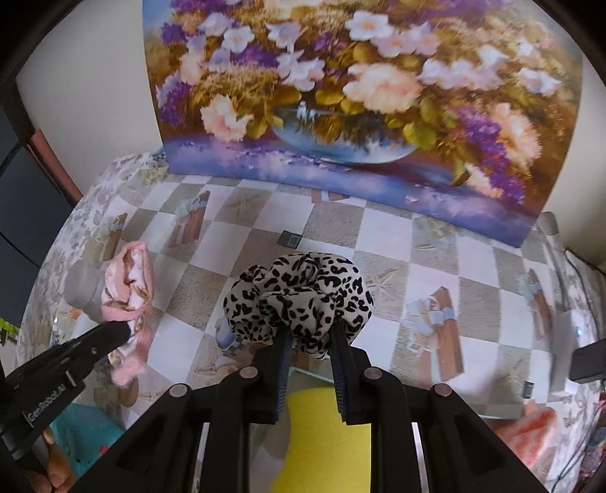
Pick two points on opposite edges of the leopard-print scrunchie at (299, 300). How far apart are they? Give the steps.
Real size ~ 5.3 cm
Edges: (293, 347), (298, 252)
Size in the image = sqrt((298 - 293)**2 + (347 - 252)**2) = 95 px
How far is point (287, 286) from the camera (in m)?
0.12
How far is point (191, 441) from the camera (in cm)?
5.2
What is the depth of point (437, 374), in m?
0.18
